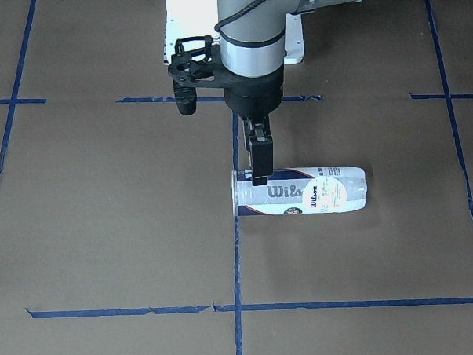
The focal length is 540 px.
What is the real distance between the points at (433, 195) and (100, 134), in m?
0.59
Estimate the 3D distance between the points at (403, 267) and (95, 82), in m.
0.65
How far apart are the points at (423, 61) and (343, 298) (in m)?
0.52
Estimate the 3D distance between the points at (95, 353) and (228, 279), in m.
0.22
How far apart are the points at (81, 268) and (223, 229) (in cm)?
22.9
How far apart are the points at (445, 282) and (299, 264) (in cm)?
23.7
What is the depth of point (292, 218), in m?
0.90
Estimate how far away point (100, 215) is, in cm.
88.8
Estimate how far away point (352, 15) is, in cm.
109.3
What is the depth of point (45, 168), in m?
0.92
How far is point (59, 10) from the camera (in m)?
1.06
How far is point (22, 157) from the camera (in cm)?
92.3
